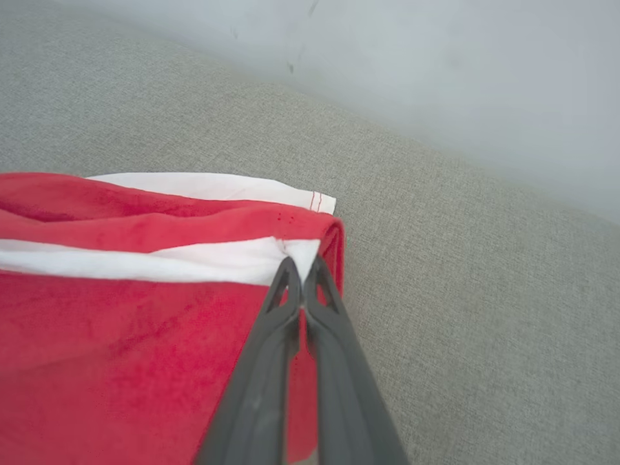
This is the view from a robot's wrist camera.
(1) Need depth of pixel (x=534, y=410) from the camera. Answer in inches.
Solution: 6.9 inches
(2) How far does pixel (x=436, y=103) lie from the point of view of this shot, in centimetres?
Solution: 38.2 centimetres
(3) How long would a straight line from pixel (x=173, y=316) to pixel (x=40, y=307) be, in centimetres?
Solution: 6.1 centimetres
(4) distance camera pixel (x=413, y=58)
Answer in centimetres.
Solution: 35.3 centimetres
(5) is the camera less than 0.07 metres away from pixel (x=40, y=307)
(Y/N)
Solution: N
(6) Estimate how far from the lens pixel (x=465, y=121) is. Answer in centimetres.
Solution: 38.4 centimetres
